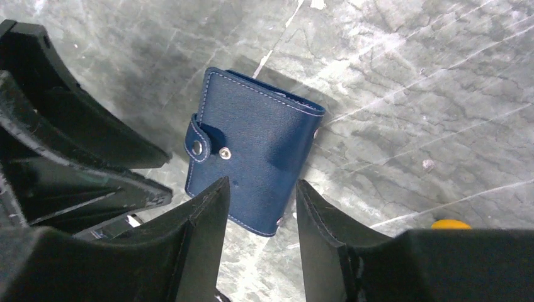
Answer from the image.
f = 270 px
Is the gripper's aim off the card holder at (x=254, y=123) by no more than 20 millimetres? Yep
